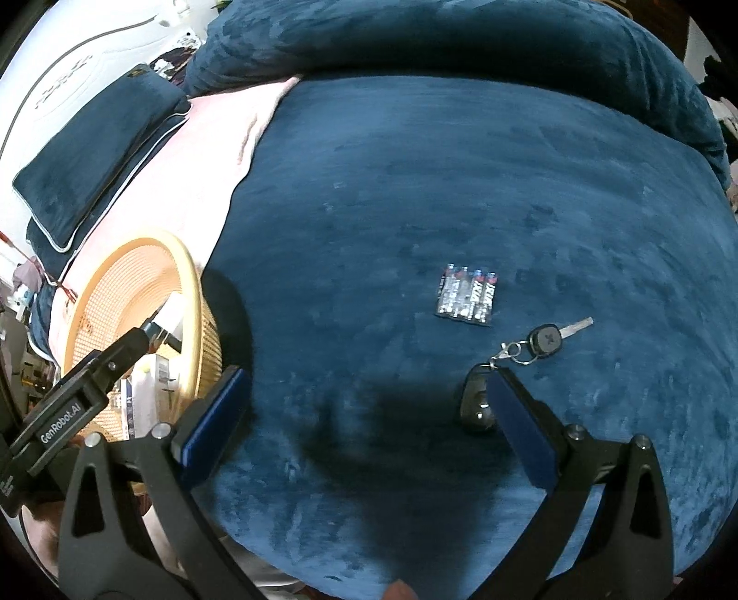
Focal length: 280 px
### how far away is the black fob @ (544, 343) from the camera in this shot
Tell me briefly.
About 20.2 centimetres from the camera.

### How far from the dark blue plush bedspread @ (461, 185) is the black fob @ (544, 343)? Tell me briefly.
Straight line: 19.4 centimetres.

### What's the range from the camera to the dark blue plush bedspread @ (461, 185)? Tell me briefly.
Maybe 29.3 centimetres.

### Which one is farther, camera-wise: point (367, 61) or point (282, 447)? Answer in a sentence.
Point (367, 61) is more distant.

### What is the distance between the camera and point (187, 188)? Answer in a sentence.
It's about 41.6 centimetres away.

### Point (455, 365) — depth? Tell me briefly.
Roughly 22.0 centimetres.

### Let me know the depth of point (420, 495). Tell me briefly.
Roughly 18.0 centimetres.

